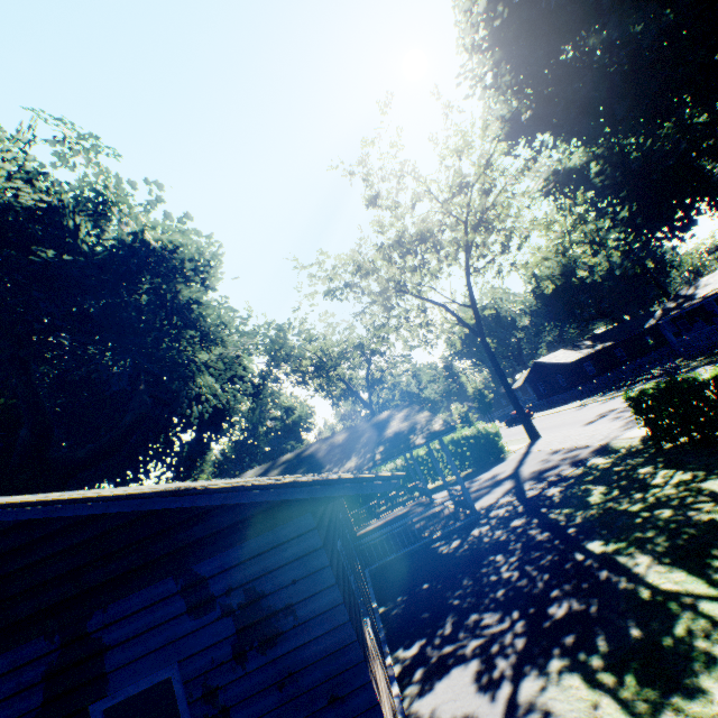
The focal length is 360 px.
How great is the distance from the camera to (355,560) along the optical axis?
10273 millimetres

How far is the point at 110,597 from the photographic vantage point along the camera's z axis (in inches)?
178

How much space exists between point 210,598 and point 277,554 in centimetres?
96

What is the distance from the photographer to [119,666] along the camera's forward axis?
433 cm

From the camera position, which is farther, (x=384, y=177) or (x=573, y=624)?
(x=384, y=177)

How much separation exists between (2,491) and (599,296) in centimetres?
7093

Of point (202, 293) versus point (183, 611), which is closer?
point (183, 611)

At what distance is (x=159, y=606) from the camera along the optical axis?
453 cm

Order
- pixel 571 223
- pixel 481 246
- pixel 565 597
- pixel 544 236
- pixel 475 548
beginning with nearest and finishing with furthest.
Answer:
1. pixel 565 597
2. pixel 475 548
3. pixel 481 246
4. pixel 571 223
5. pixel 544 236

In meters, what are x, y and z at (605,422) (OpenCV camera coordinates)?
(15.33, 3.95, 22.34)

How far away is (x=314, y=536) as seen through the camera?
4840mm

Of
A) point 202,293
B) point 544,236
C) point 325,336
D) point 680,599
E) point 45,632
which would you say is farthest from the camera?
point 544,236

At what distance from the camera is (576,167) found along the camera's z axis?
2952 centimetres

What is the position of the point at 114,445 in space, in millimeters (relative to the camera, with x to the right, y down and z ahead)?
(-13031, 4643, 19172)

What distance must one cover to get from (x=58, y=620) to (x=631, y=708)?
7.08 metres

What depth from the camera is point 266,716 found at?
425 centimetres

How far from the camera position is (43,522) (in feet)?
15.6

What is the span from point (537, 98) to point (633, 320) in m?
44.3

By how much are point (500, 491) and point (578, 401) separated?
99.1 feet

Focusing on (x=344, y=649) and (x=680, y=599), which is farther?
(x=680, y=599)

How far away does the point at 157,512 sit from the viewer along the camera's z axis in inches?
191

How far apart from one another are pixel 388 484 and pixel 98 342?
1632 centimetres

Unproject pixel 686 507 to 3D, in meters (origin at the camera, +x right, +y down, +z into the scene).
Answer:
(7.59, 3.45, 8.34)
